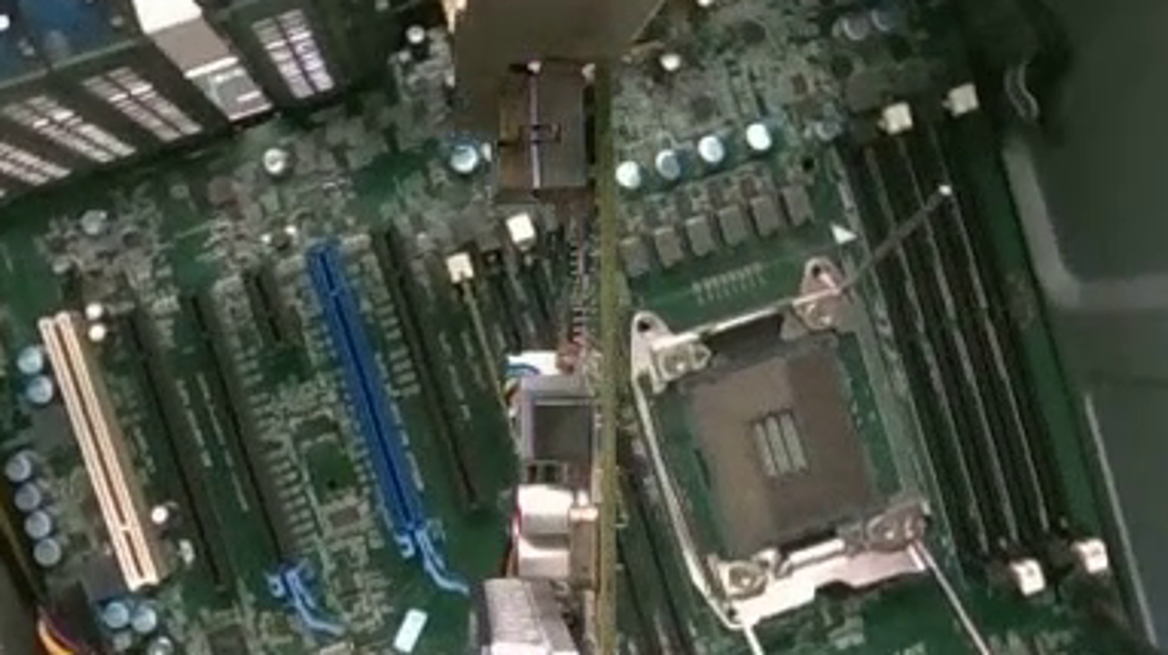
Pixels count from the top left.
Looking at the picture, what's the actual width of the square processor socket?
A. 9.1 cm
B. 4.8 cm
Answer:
B
